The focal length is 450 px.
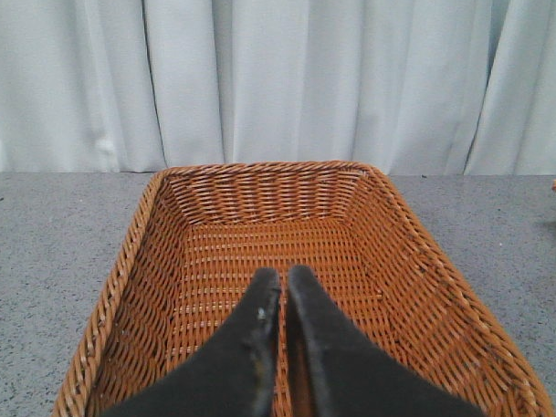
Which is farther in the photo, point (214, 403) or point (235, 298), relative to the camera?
point (235, 298)

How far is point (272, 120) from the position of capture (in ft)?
2.013

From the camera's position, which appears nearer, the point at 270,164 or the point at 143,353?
the point at 143,353

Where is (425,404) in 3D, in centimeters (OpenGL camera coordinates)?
(1.8, -2.3, -5.5)

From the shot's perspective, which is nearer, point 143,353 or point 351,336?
point 351,336

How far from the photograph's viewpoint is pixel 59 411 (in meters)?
0.220

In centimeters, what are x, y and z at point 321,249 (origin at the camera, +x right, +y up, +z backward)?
(4.3, -4.0, -44.5)

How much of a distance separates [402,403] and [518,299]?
0.410m

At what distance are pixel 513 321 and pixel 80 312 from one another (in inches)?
14.23

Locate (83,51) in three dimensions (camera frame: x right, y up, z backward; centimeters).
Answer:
(-24.4, 19.7, -56.5)

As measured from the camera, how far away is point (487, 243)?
49.4 cm

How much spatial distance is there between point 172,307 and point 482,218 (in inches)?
15.05

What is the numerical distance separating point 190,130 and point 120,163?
11.6 centimetres

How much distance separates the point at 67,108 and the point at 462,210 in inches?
20.81

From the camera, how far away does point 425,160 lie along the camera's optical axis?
25.14 inches

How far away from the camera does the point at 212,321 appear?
0.355 meters

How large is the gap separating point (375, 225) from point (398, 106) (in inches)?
9.67

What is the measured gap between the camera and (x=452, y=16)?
535 millimetres

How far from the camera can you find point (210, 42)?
1.821 ft

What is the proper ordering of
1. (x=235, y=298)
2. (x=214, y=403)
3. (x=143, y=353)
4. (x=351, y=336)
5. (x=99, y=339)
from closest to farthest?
(x=214, y=403)
(x=351, y=336)
(x=99, y=339)
(x=143, y=353)
(x=235, y=298)

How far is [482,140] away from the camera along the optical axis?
2.062ft

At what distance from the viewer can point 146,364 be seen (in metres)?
0.300

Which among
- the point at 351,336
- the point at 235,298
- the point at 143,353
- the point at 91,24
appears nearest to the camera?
the point at 351,336
